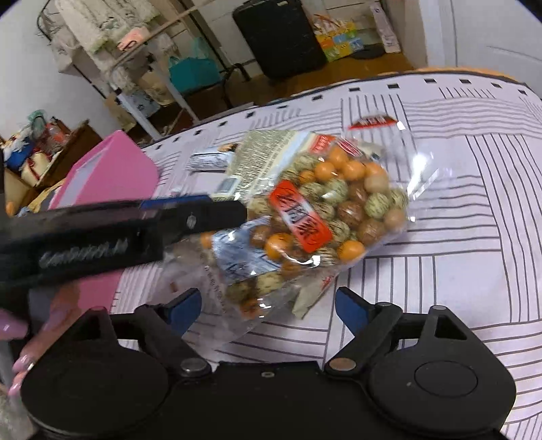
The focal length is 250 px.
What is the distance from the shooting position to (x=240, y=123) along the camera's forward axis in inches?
13.99

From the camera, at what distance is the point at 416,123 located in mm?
210

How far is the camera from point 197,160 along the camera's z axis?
0.307 metres

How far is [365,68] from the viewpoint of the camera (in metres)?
1.064

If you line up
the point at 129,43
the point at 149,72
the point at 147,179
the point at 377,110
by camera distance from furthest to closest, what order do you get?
the point at 149,72 → the point at 129,43 → the point at 147,179 → the point at 377,110

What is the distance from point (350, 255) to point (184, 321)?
0.300 feet

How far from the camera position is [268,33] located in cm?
101.5

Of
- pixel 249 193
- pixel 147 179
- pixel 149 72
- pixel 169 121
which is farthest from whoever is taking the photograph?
pixel 169 121

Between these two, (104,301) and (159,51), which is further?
(159,51)

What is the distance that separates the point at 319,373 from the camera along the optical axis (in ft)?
0.176

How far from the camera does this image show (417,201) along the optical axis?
6.80 inches

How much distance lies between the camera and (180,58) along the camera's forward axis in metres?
1.341

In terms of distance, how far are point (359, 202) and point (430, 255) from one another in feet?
0.225

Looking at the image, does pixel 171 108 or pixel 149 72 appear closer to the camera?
pixel 149 72

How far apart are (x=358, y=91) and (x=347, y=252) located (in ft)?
0.839

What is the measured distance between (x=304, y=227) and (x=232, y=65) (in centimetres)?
157.0

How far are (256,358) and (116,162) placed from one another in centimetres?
31.2

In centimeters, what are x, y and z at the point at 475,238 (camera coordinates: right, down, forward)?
(15.0, 0.2, 13.6)

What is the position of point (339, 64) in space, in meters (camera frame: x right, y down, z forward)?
(0.420, -0.987, 1.170)

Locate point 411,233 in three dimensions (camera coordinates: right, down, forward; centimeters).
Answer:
(10.5, -0.1, 16.4)

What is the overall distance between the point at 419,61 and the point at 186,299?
1.336m

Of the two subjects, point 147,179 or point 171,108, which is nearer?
point 147,179

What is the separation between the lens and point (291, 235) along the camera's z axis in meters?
0.144
